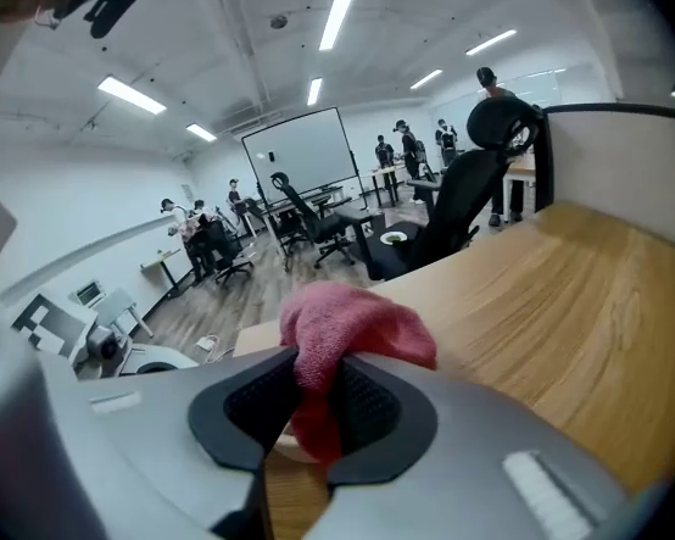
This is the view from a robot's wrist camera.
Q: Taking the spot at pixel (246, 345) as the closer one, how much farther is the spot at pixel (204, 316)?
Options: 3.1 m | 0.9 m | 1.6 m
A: 1.6 m
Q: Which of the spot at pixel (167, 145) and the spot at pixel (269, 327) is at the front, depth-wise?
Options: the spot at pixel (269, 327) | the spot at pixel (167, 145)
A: the spot at pixel (269, 327)
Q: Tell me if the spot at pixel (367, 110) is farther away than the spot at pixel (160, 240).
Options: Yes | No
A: Yes
